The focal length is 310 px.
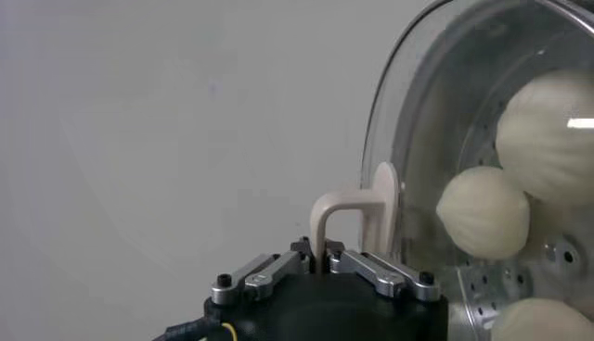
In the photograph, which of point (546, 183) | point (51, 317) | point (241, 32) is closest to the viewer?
point (546, 183)

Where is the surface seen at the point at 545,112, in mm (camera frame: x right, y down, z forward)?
(139, -35, 169)

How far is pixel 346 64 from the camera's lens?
0.484 metres

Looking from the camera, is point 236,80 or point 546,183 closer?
point 546,183

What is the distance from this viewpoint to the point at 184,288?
1.800 feet

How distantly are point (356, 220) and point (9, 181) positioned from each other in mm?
608

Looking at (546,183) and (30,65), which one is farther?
(30,65)

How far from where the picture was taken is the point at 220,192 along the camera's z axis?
517 mm

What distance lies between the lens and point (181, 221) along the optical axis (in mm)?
528

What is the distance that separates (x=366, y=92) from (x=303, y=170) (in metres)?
0.163

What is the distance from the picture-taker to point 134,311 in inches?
22.04

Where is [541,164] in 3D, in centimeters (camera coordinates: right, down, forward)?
(13.8, -0.6, 17.1)

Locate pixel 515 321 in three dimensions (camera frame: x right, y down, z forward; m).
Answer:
(0.140, 0.094, 0.195)

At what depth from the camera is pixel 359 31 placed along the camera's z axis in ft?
1.565

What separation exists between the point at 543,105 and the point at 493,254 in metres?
0.121

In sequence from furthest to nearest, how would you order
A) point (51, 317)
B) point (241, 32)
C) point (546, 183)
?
1. point (51, 317)
2. point (241, 32)
3. point (546, 183)

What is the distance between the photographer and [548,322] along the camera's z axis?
18.0 cm

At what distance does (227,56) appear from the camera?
1.586ft

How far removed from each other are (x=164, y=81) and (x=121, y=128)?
110 millimetres

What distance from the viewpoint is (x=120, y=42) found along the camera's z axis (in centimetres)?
48.7

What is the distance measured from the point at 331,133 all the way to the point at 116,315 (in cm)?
51.4

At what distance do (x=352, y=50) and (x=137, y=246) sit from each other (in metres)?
0.494

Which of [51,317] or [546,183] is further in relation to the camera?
[51,317]
